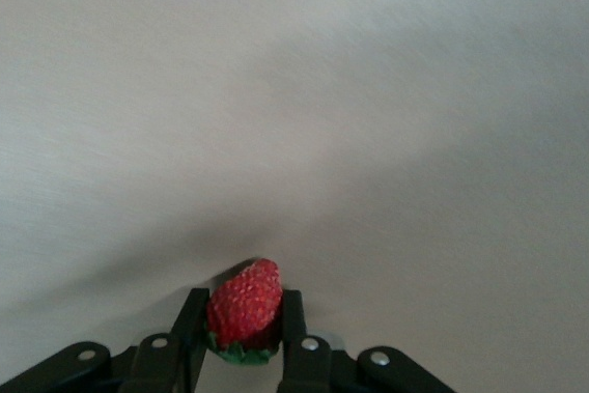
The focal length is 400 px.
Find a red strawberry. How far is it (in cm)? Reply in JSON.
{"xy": [244, 307], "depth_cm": 13.7}
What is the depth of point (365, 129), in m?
0.15
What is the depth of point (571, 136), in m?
0.16
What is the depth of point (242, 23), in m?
0.15
